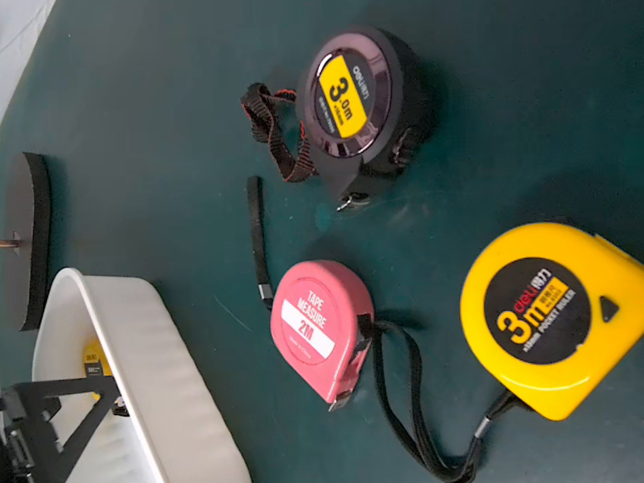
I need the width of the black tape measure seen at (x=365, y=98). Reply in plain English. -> The black tape measure seen at (x=365, y=98) is approximately 6.6 centimeters in width.
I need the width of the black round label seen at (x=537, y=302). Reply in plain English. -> The black round label seen at (x=537, y=302) is approximately 3.3 centimeters in width.
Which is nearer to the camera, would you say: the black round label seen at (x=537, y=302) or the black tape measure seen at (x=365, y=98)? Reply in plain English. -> Out of the black round label seen at (x=537, y=302) and the black tape measure seen at (x=365, y=98), closest to the camera is the black round label.
